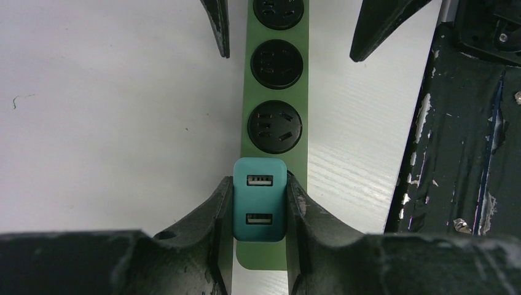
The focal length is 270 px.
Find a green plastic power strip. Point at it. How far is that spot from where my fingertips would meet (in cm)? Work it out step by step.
Where the fingertips would meet: at (261, 181), depth ≈ 14.9 cm
Green plastic power strip: at (259, 255), depth ≈ 16.6 cm
Ahead = object depth - fingertip depth = 16.6 - 14.9 = 1.7 cm
Right of the fingertips ≈ -0.1 cm
Down from the fingertips ≈ 4.9 cm
Straight-line distance = √(ahead² + right² + down²) = √(1.7² + (-0.1)² + 4.9²) = 5.2 cm
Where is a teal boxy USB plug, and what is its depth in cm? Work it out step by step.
Pixel: (259, 172)
Edges: (258, 241), (260, 158)
Size in the image = √((260 - 258)² + (241 - 158)²) = 83 px
Actual size ≈ 3.9 cm
Distance = focal length × actual size / size in the image = 270 × 3.9 / 83 = 12.7 cm
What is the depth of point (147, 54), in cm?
22.3
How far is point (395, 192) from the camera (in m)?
0.211
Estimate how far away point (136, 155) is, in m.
0.204
